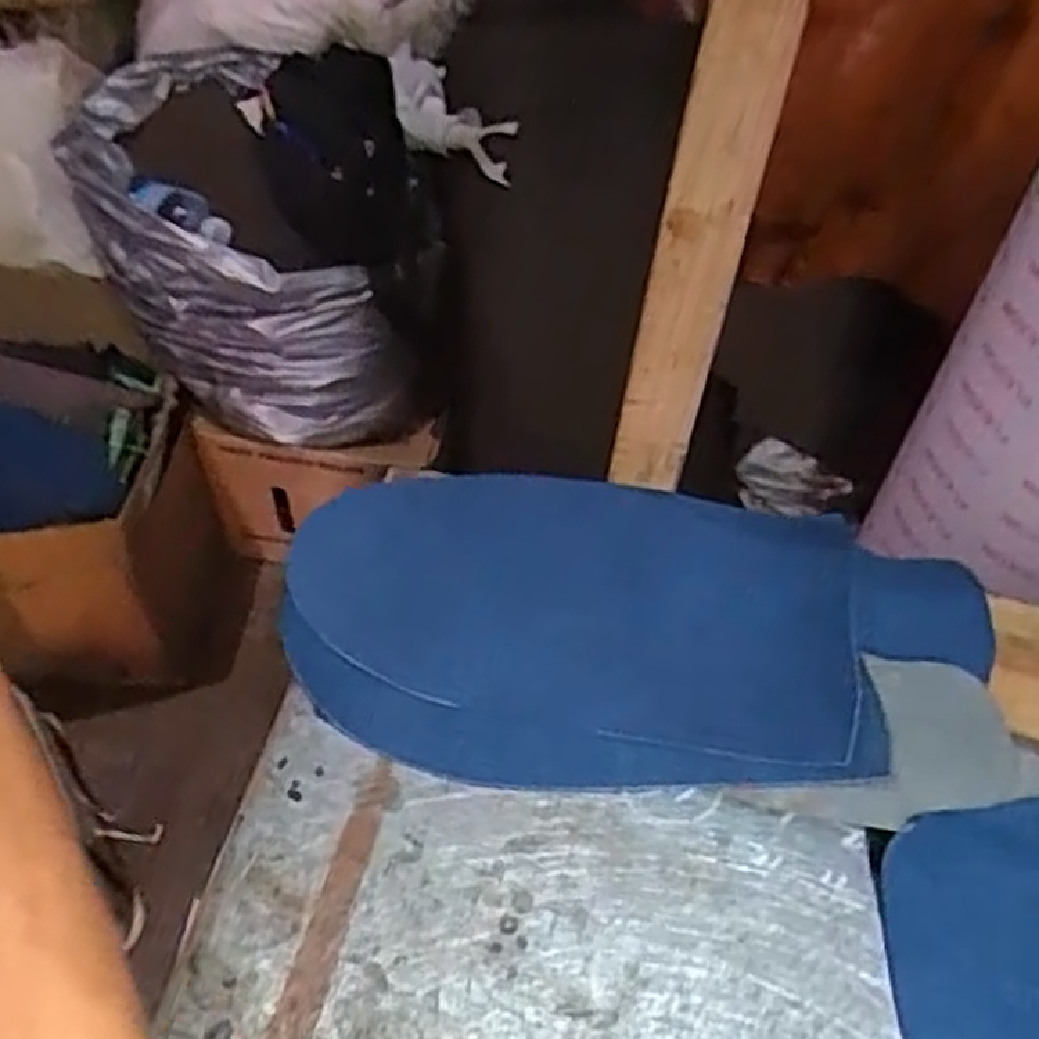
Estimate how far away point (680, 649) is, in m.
0.526
